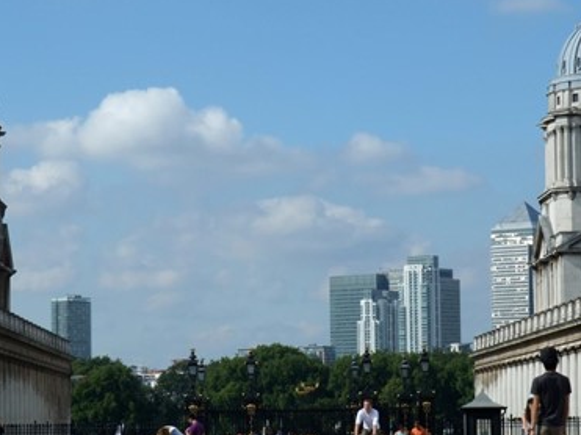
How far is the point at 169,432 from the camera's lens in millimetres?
60685

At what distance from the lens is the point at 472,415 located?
73.5 meters

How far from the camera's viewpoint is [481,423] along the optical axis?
246 feet

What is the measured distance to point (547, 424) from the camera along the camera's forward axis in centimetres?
3342
